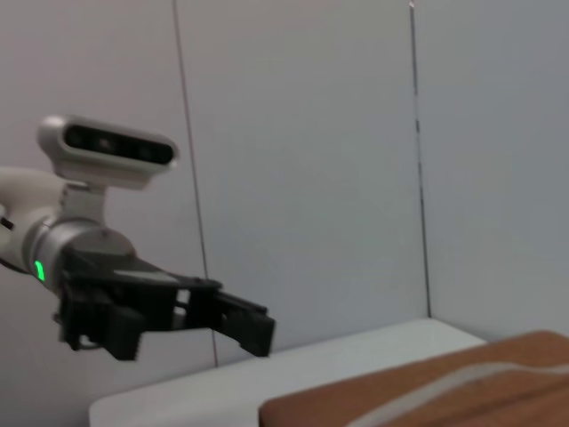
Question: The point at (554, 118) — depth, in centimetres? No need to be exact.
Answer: Approx. 73 cm

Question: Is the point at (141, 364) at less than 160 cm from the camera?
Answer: Yep

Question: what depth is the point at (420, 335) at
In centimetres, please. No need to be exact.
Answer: Approx. 97 cm

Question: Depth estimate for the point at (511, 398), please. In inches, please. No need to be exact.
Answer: Approx. 16 in

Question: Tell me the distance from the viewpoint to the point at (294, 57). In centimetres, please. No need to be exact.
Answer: Approx. 90 cm

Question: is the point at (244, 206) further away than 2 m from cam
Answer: Nope

